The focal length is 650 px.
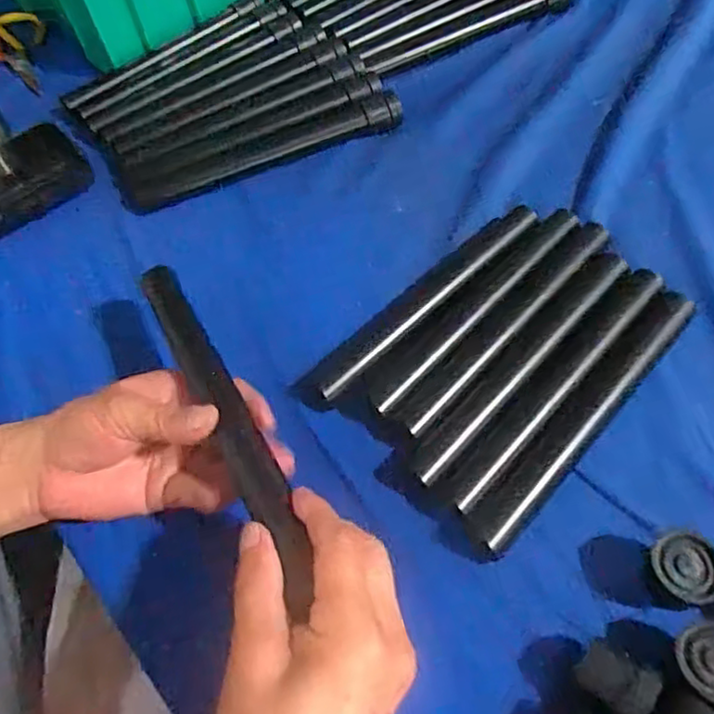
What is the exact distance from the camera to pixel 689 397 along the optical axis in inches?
16.88

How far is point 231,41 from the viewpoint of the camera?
2.098ft

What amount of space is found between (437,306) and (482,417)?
0.290ft

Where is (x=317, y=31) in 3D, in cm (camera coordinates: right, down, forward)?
(-4.2, -35.3, 65.1)

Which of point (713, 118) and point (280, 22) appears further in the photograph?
point (280, 22)

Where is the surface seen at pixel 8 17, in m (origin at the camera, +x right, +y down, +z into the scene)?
(-0.416, -0.409, 0.716)

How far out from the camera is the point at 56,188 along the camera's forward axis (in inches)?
22.79

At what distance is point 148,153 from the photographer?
57.8cm

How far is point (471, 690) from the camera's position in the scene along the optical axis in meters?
0.368

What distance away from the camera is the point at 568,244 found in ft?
1.580

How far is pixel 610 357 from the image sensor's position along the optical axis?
431 mm

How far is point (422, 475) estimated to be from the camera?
407 millimetres

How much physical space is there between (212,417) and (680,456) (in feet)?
0.924

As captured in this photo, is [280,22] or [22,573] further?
[280,22]

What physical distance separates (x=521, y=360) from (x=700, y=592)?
0.516 ft

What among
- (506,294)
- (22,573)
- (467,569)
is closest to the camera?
(467,569)

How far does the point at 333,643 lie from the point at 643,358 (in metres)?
0.273

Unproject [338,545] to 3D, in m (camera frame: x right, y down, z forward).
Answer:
(-0.009, 0.081, 0.310)

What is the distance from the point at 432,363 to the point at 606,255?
157mm

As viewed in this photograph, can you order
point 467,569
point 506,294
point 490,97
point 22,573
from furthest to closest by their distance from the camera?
point 490,97 > point 22,573 > point 506,294 > point 467,569

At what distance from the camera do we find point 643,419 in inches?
16.52

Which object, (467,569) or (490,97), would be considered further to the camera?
(490,97)

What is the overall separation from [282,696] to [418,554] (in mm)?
141
